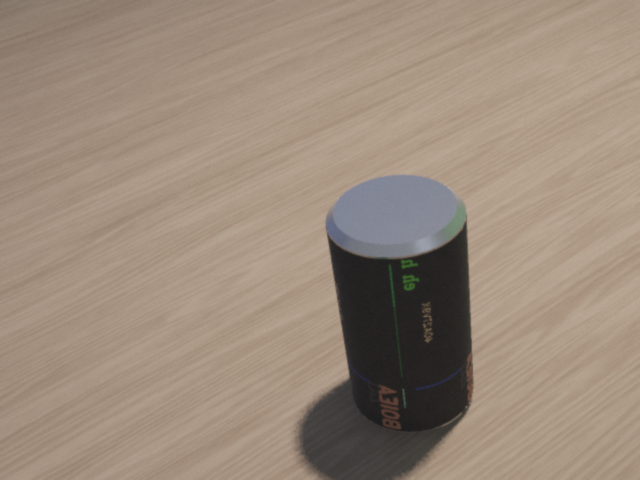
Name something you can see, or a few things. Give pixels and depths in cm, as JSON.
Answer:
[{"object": "can", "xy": [404, 300], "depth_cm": 38.2}]

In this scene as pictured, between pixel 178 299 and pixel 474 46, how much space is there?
1.397ft

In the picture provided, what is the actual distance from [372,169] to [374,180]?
0.247 metres

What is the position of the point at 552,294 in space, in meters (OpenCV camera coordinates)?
(0.141, 0.033, 0.512)

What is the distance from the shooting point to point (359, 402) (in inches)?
17.48

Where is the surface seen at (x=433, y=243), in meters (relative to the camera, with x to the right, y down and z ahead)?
(0.050, 0.002, 0.370)

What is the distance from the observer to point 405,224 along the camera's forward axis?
380mm

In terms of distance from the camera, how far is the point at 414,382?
41.2cm

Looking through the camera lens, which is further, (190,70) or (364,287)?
(190,70)

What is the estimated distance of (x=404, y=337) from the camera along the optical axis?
39.5 cm

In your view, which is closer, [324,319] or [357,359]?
[357,359]

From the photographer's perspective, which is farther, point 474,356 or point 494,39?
point 494,39

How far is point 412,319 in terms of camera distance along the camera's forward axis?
38.9cm

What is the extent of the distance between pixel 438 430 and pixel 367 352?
65 millimetres

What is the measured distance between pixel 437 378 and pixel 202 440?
0.439ft

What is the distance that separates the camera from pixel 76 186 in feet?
2.298

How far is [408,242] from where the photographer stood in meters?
0.368

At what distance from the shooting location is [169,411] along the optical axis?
0.475 metres
